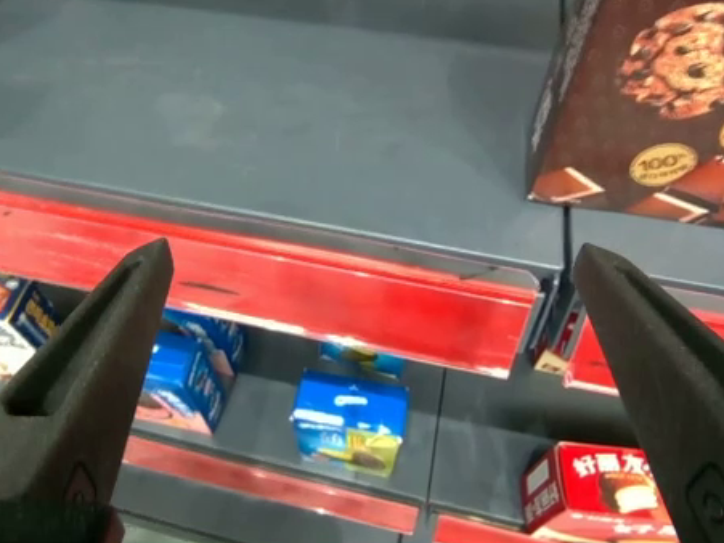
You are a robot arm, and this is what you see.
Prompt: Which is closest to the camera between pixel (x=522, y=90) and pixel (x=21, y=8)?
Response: Pixel (x=522, y=90)

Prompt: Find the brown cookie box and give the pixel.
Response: (x=703, y=98)

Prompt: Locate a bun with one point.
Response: No bun in view

